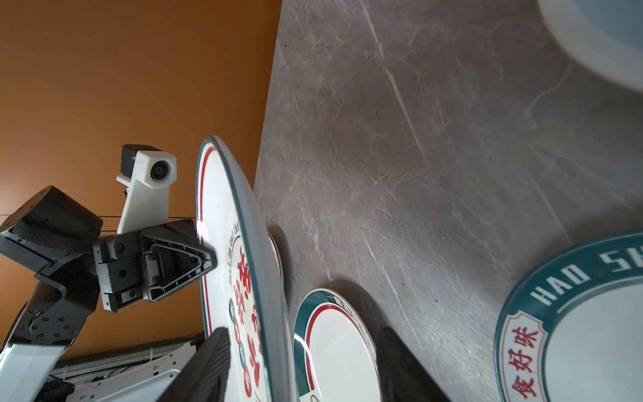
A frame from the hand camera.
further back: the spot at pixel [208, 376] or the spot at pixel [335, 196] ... the spot at pixel [335, 196]
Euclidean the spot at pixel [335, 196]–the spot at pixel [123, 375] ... 44.9 centimetres
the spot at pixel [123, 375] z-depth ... 40.9 centimetres
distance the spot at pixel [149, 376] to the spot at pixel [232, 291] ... 35.8 centimetres
